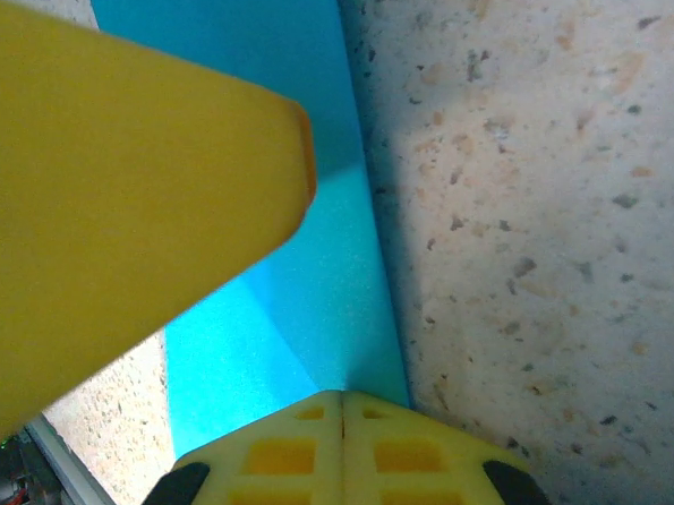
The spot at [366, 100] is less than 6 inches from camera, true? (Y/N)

Y.

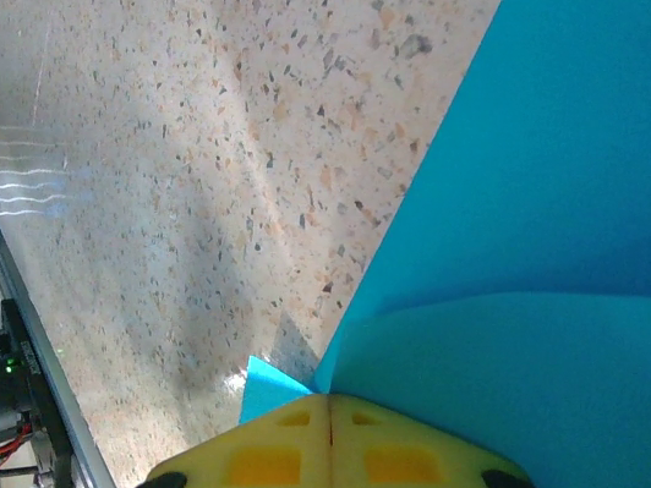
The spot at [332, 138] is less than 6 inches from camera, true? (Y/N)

Y.

